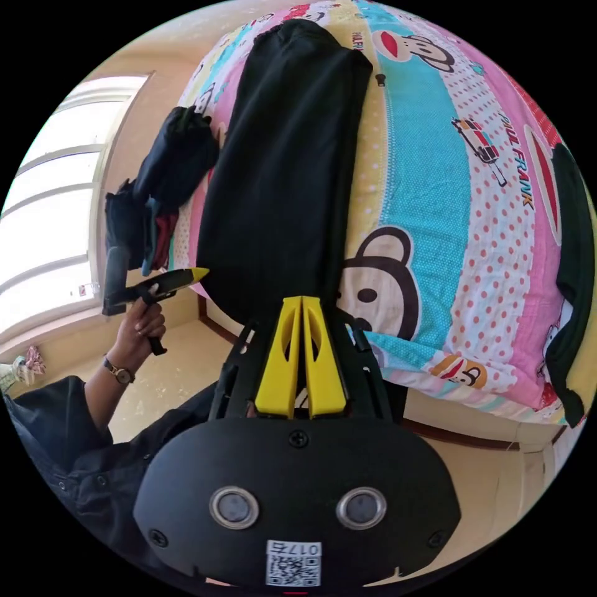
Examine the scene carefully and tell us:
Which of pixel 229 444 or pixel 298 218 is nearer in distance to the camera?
pixel 229 444

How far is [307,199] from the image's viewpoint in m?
0.203

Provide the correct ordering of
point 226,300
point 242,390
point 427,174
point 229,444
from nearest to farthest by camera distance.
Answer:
point 229,444 < point 242,390 < point 427,174 < point 226,300

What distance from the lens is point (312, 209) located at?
0.203 m

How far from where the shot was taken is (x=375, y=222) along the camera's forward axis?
184mm

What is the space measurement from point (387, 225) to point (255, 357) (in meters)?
0.201

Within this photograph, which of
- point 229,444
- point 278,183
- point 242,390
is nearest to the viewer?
point 229,444

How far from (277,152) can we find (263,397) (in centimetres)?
29.9

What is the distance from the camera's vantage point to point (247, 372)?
0.071 metres

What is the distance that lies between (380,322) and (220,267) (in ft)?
0.908

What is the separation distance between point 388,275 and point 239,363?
185 mm

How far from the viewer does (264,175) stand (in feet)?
0.722

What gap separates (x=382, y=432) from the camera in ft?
0.145

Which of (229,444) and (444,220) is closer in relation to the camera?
(229,444)

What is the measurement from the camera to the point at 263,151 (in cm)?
21.1

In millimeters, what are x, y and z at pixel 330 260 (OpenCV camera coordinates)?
(40, -57, 210)

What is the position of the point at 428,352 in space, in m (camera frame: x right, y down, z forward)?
(0.152, 0.054, 0.167)

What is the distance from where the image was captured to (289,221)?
223 millimetres

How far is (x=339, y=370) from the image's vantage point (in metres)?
0.072

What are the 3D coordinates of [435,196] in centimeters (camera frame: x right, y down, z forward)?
(16.4, -13.2, 14.5)

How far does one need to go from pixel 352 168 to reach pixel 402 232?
0.106m

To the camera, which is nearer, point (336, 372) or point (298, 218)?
point (336, 372)

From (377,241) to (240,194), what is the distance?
0.230m
